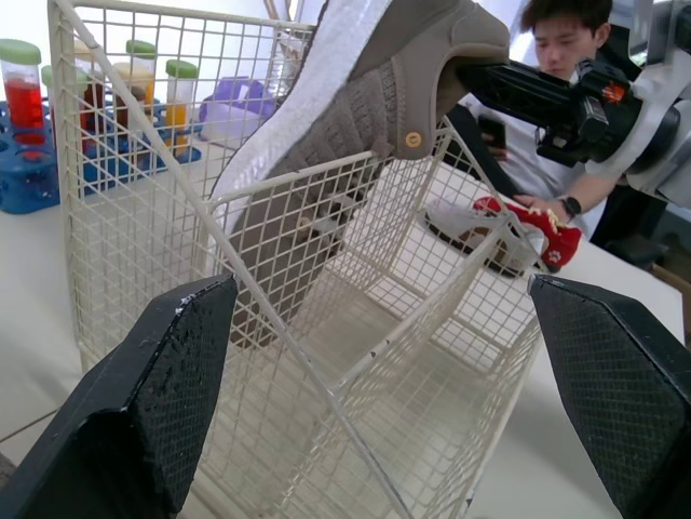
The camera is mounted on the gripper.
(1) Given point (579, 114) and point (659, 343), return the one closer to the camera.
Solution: Point (659, 343), it seems.
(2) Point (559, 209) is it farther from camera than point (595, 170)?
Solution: Yes.
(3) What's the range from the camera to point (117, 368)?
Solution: It's 6.0 cm away.
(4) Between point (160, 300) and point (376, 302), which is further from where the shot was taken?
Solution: Point (376, 302) is farther.
